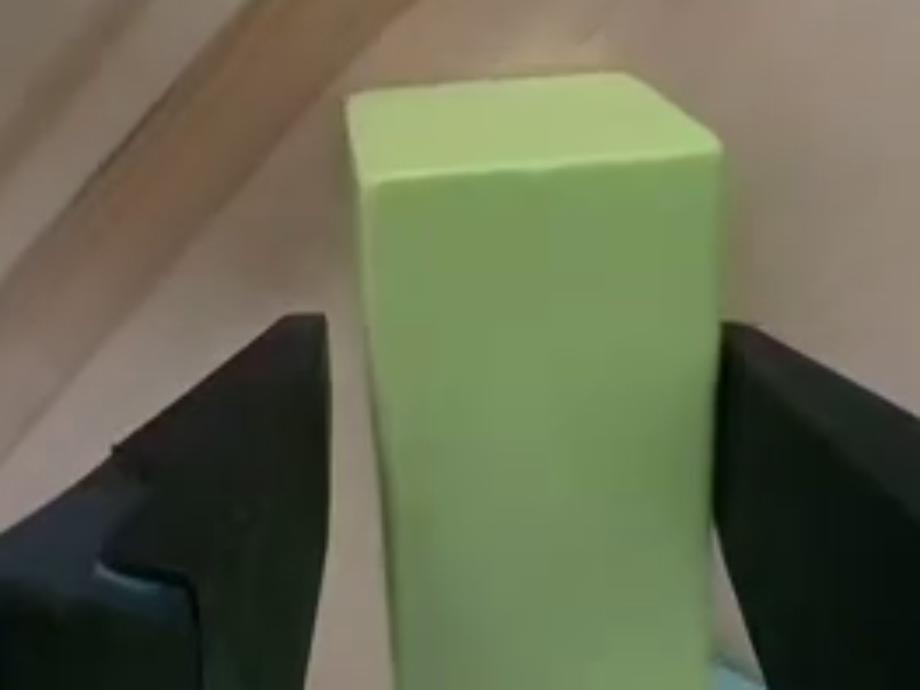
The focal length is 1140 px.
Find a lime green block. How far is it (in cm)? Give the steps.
Pixel: (543, 183)
Opposite edges: (380, 440), (711, 413)
Size in pixels = sqrt((711 - 380)^2 + (440 - 413)^2) = 332 px
Real size ≈ 2.8 cm
Distance from the camera = focal length * real size / size in pixels = 1140 * 2.8 / 332 = 9.6 cm
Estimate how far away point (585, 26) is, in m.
0.118
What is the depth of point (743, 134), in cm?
12.4
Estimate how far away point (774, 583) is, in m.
0.086
